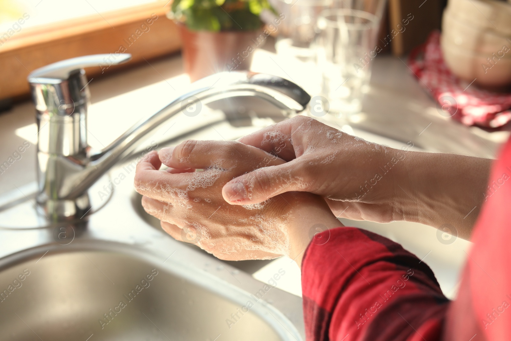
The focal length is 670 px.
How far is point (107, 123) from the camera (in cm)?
72.8
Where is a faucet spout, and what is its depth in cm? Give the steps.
Pixel: (199, 94)
Endpoints: (40, 184), (281, 77)
Span in the image = sqrt((281 - 40)**2 + (184 - 77)**2) = 264 px
Physical span ~ 22.0 cm
Depth = focal length * physical span / span in the image = 670 * 22.0 / 264 = 55.8 cm
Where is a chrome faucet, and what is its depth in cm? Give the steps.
Pixel: (71, 125)
Endpoints: (38, 150), (292, 82)
Span in the image = sqrt((292 - 38)**2 + (150 - 82)**2) = 263 px
Physical span ~ 21.8 cm
Depth = focal length * physical span / span in the image = 670 * 21.8 / 263 = 55.5 cm
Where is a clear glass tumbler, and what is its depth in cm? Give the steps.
Pixel: (346, 57)
Endpoints: (342, 115), (349, 8)
Span in the image = sqrt((349 - 342)**2 + (115 - 8)**2) = 107 px
Physical span ~ 13.0 cm
Depth = focal length * physical span / span in the image = 670 * 13.0 / 107 = 81.4 cm
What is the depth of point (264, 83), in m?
0.531
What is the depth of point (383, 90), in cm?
88.7
